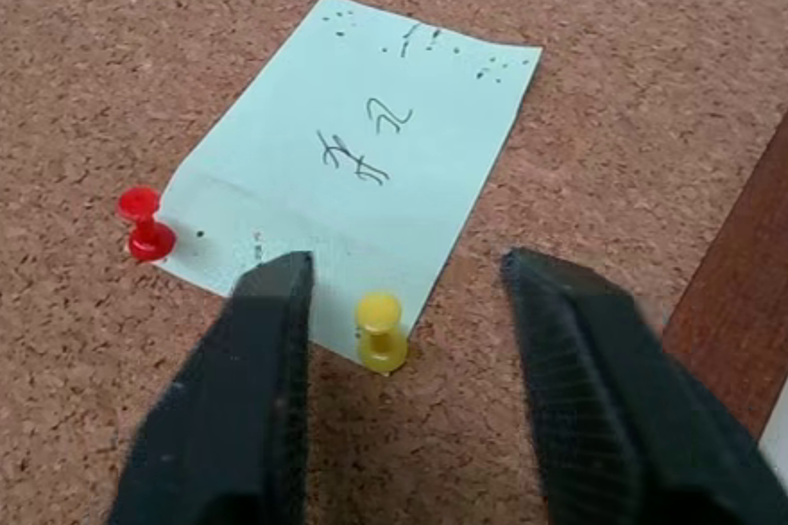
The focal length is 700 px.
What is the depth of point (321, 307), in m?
0.112
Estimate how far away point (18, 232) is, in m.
0.121
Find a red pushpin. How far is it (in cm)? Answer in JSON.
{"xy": [151, 240], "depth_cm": 11.7}
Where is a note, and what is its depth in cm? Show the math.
Location: (353, 156)
Edge pixels: (234, 103), (467, 214)
Size in pixels = √((467 − 234)² + (214 − 103)²) = 258 px
Actual size ≈ 5.0 cm
Distance = focal length × actual size ÷ size in pixels = 700 × 5.0 ÷ 258 = 13.6 cm
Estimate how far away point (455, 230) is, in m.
0.121
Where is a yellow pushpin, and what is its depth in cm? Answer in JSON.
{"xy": [380, 348], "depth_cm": 10.3}
